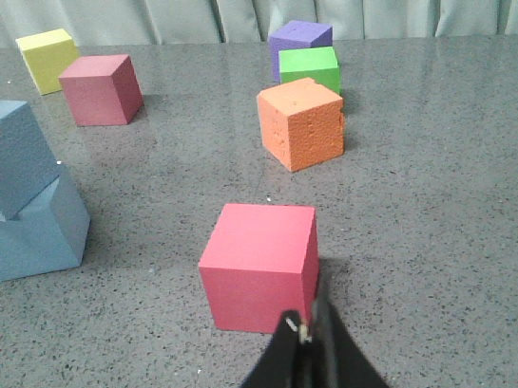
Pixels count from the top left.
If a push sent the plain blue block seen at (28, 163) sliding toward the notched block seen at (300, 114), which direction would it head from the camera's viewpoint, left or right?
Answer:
right
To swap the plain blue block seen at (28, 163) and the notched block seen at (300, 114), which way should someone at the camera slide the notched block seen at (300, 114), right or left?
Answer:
left
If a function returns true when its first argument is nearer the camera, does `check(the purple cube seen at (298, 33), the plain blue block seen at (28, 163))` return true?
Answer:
no
